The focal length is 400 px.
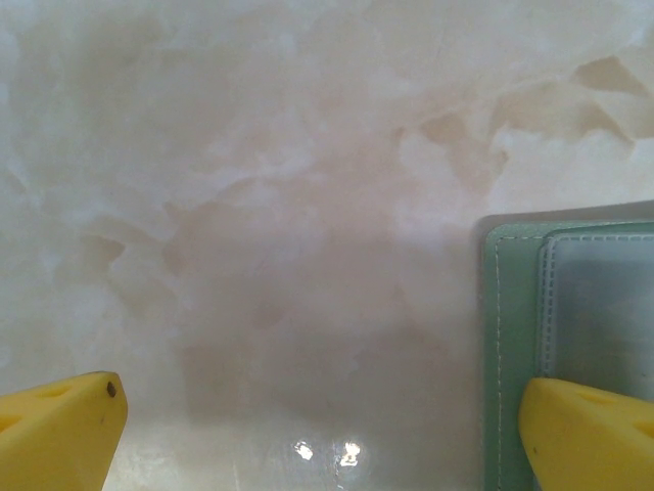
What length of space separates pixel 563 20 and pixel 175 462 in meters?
0.149

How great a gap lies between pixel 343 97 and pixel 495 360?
74 mm

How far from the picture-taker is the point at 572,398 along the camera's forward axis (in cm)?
7.8

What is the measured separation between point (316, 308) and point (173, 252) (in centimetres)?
4.2

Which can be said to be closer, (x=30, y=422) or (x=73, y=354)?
(x=30, y=422)

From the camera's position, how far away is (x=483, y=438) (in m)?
0.097

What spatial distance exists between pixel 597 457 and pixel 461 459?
3.5cm

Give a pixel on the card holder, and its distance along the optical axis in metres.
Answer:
(511, 338), 0.095 metres

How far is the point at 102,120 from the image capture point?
11.1 centimetres

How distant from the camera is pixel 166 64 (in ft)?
0.353

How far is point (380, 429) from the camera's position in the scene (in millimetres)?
102

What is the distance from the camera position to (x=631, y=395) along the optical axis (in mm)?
87

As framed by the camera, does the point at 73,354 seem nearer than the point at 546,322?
No

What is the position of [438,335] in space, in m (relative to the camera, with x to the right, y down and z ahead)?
(0.029, 0.021, 0.099)

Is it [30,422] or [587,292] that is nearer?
[30,422]

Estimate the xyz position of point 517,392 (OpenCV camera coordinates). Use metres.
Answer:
(0.047, 0.034, 0.095)

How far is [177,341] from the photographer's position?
0.110 meters

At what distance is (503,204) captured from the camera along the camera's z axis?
0.095 m
